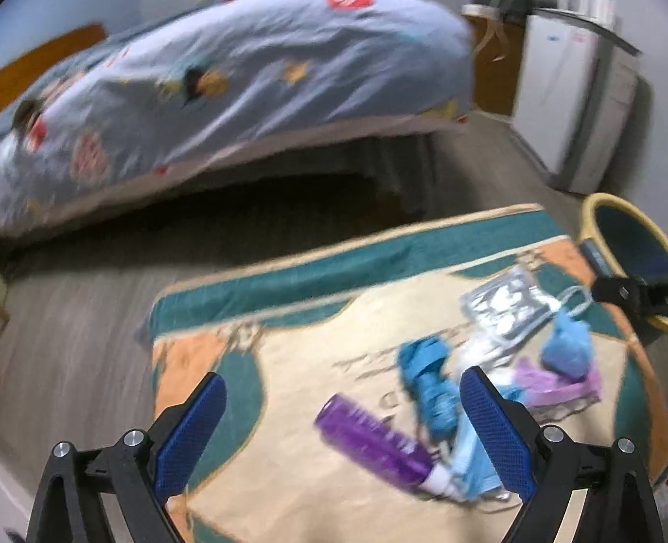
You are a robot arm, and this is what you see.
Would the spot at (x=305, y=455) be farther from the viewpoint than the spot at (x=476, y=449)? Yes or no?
yes
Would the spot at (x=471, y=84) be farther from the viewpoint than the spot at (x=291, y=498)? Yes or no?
yes
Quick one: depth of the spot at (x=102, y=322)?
roughly 0.565 metres
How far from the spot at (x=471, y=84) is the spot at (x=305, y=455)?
roughly 0.519 metres
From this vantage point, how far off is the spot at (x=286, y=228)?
roughly 0.692 metres
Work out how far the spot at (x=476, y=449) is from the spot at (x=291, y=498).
roughly 0.136 metres
